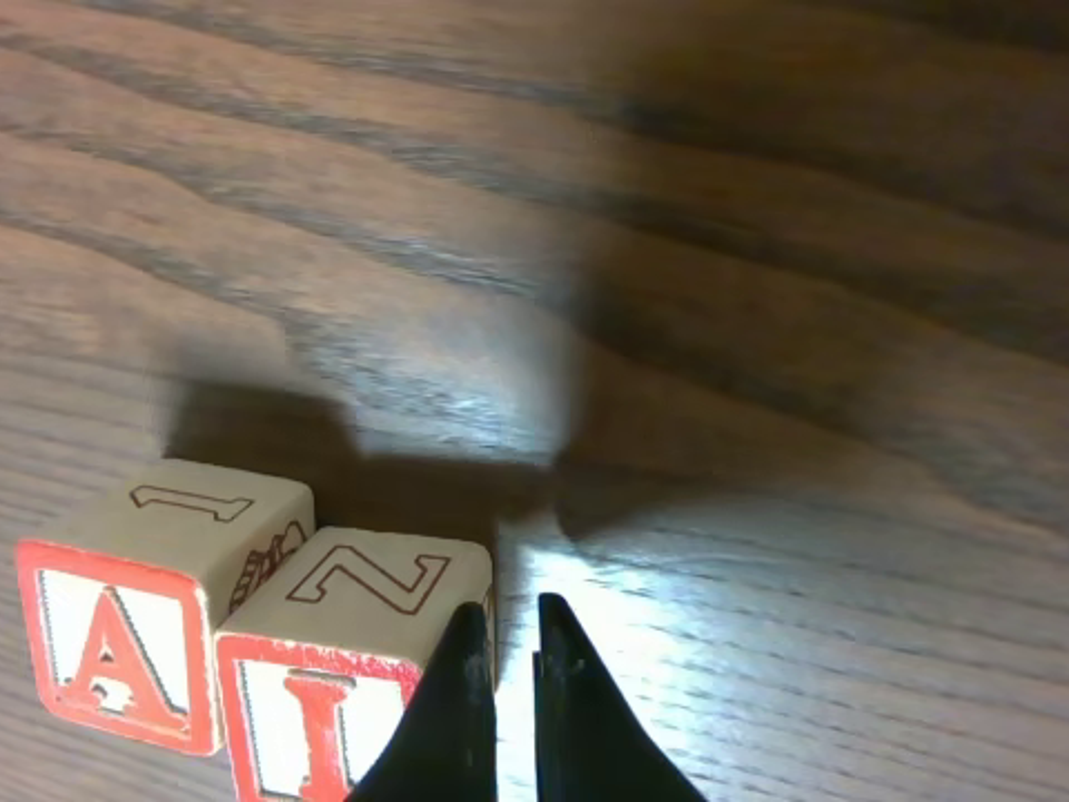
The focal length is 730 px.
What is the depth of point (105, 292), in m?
0.117
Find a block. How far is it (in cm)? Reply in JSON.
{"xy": [150, 564], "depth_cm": 9.4}
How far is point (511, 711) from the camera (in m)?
0.121
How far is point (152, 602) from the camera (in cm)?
9.5
